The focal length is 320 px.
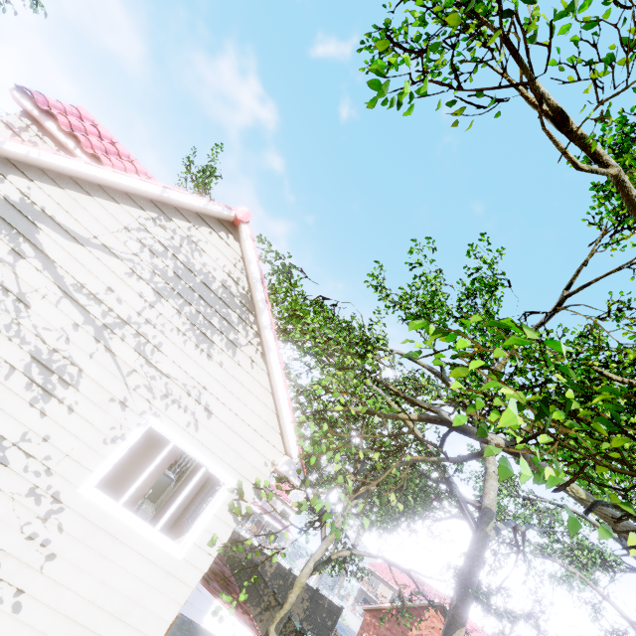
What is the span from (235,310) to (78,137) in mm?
4342

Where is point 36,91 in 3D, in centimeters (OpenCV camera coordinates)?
(-530, -425, 598)

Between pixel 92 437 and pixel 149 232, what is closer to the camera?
pixel 92 437

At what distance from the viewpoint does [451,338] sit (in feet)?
9.16

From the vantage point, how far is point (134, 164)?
7.19 metres

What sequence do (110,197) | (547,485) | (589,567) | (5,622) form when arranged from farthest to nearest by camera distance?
(589,567), (110,197), (5,622), (547,485)

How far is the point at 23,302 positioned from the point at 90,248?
1301 millimetres

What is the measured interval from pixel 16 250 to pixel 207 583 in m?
7.83

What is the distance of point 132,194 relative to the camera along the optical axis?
609 cm

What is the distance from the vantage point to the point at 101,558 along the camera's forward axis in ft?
15.9

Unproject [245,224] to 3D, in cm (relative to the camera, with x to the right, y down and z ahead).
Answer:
(-154, -201, 680)

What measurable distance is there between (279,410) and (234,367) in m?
1.28

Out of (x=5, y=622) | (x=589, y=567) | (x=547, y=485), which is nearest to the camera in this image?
(x=547, y=485)

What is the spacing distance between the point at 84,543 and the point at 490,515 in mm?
15833

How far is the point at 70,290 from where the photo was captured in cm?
532

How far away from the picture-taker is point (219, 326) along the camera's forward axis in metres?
6.36

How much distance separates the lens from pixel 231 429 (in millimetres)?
6090

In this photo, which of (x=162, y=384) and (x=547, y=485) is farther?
(x=162, y=384)

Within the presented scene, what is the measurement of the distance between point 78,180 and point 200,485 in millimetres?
7395

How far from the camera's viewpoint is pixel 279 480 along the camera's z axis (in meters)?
6.15

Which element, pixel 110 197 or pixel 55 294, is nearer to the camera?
pixel 55 294

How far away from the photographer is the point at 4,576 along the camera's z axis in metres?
4.32

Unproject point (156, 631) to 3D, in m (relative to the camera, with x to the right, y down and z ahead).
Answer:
(-2.52, 4.89, 4.96)
